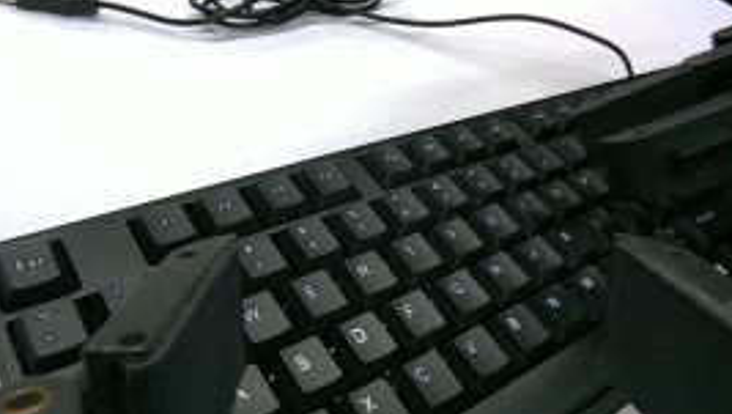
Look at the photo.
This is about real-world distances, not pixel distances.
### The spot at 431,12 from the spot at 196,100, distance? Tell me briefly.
~18 cm

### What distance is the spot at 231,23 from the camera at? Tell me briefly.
31 cm, roughly.

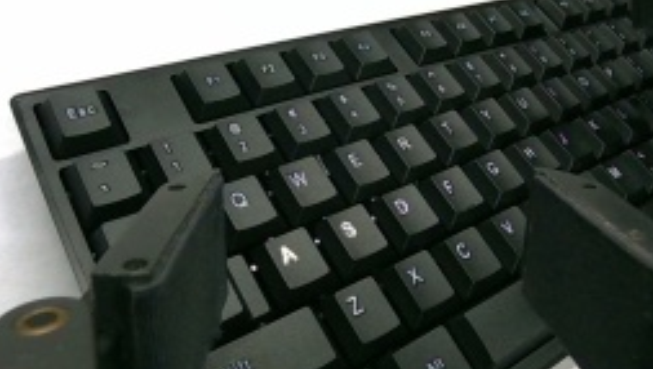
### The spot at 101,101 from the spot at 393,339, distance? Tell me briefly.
~10 cm

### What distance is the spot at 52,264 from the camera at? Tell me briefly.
15 cm, roughly.

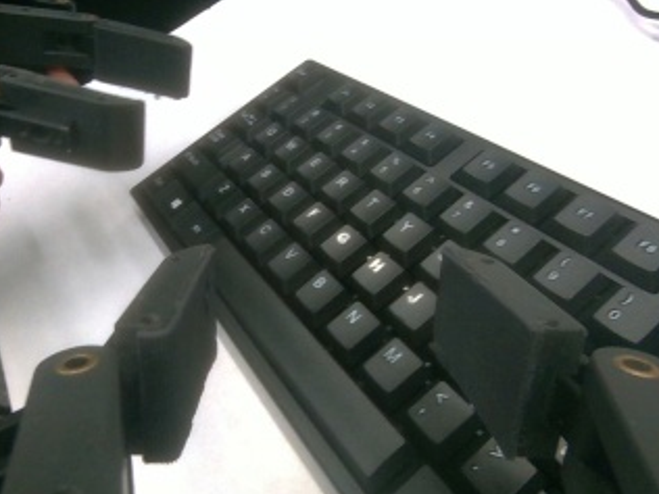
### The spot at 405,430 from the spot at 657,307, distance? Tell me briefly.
~8 cm

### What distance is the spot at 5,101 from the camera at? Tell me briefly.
12 cm, roughly.

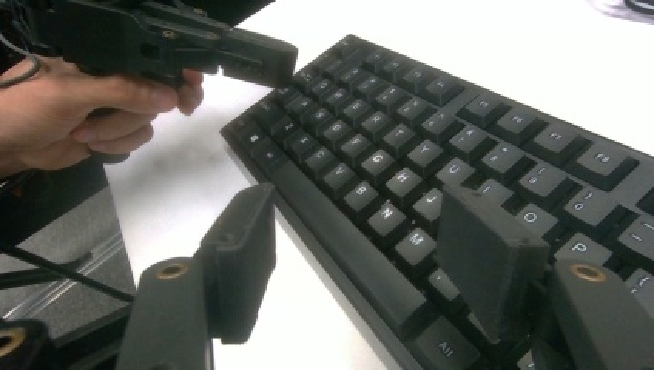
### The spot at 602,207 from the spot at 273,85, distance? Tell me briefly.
~17 cm

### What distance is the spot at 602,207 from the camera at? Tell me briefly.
12 cm, roughly.

